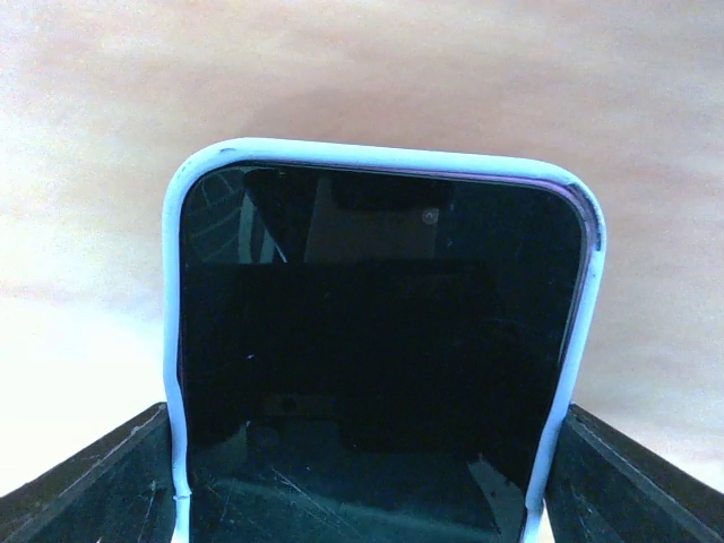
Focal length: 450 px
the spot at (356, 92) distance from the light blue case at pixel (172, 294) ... 0.051 m
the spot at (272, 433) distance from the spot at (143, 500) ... 0.028 m
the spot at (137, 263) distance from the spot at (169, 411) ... 0.031 m
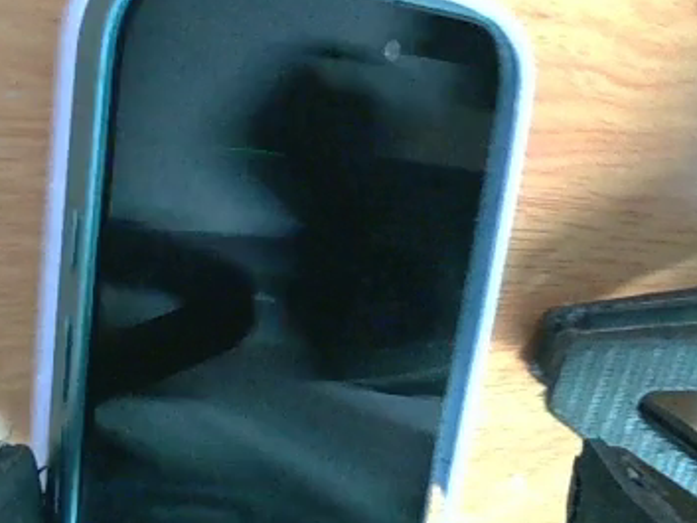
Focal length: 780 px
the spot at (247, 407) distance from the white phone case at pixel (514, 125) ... 0.060 m
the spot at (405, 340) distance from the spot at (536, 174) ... 0.048 m
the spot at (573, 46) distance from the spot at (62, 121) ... 0.096 m
